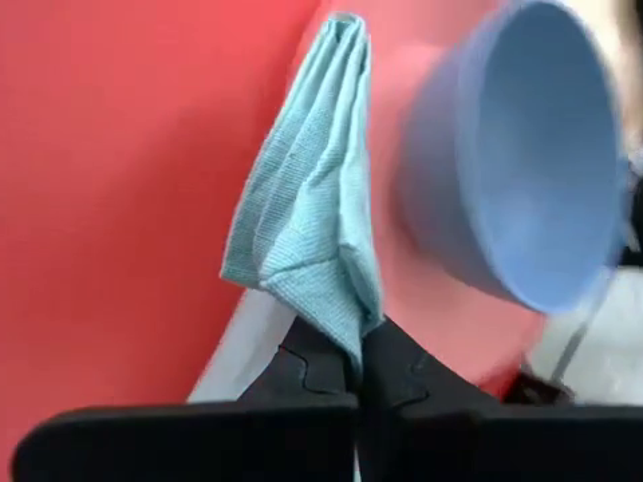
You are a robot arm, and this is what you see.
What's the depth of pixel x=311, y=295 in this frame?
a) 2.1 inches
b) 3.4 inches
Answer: b) 3.4 inches
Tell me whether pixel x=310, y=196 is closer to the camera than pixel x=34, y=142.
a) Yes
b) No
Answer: a) Yes
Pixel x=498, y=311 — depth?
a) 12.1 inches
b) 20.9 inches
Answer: a) 12.1 inches
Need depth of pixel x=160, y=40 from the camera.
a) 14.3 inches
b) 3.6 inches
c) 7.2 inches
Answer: c) 7.2 inches
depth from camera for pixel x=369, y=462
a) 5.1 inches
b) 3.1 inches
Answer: b) 3.1 inches
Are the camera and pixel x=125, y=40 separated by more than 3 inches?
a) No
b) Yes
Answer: b) Yes
